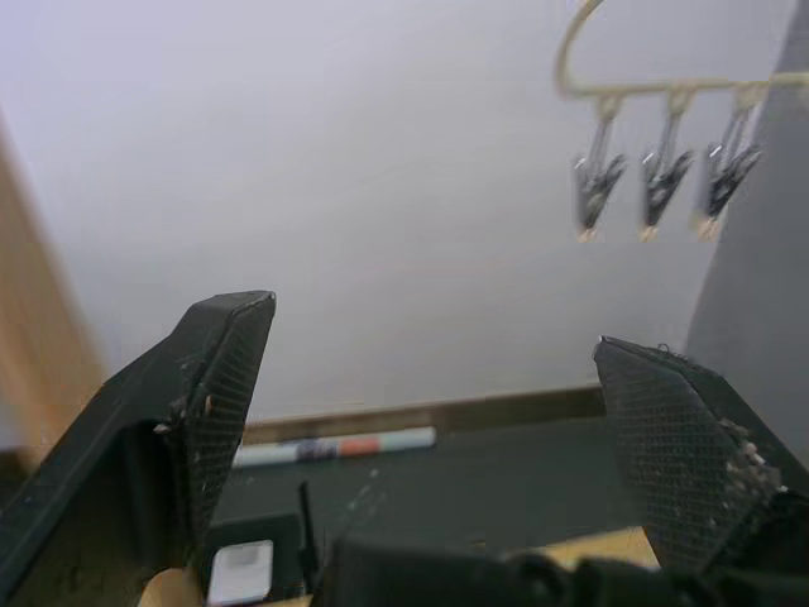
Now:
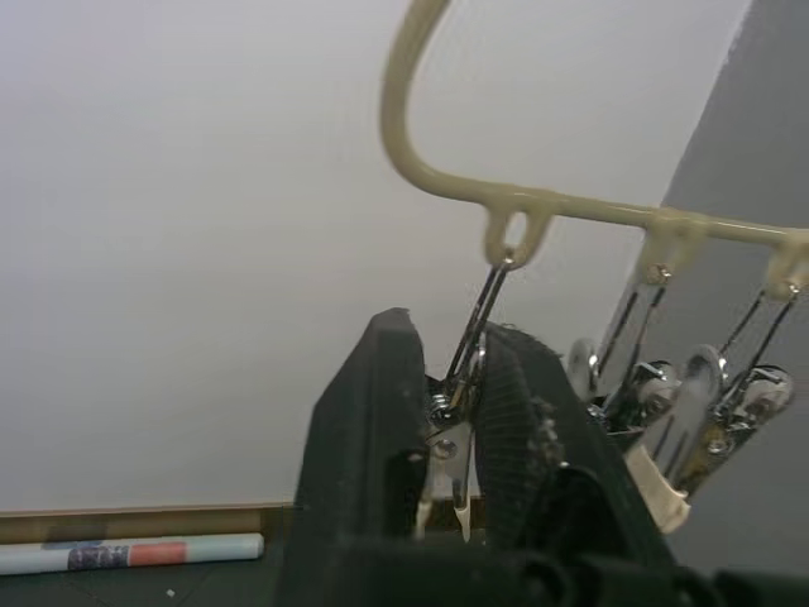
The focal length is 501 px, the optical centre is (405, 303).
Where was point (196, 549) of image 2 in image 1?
[386, 441]
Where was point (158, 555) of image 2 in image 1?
[359, 447]
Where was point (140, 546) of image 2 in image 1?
[346, 441]
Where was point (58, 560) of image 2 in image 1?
[289, 454]
